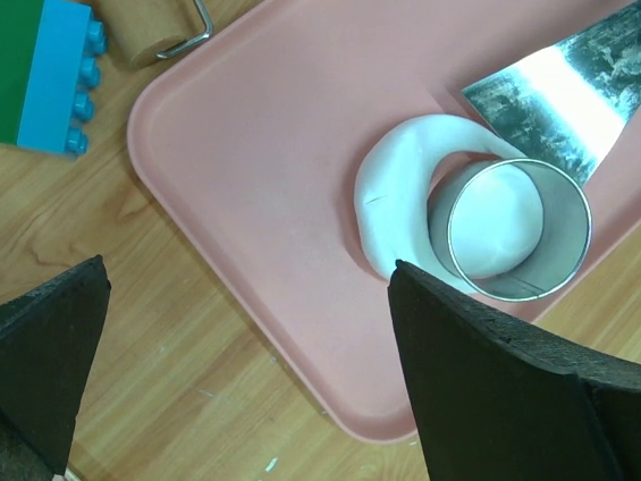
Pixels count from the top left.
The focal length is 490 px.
[request] Which is horizontally closer to the left edge of the image, the soft white dough crescent at x=393, y=186 or the scraper at x=559, y=101?
A) the soft white dough crescent B) the scraper
[reply] A
[request] In top-left-origin pixel coordinates, would checking whether the y of the soft white dough crescent at x=393, y=186 exceeds the y of the scraper at x=559, y=101 return true?
A) no B) yes
[reply] B
[request] If you spun the picture half a turn, which of the soft white dough crescent at x=393, y=186 or the scraper at x=559, y=101 would sit lower in the frame?
A) the soft white dough crescent B) the scraper
[reply] B
[request] Would pushing the scraper at x=559, y=101 toward the soft white dough crescent at x=393, y=186 send it rightward in this image?
A) yes B) no
[reply] B
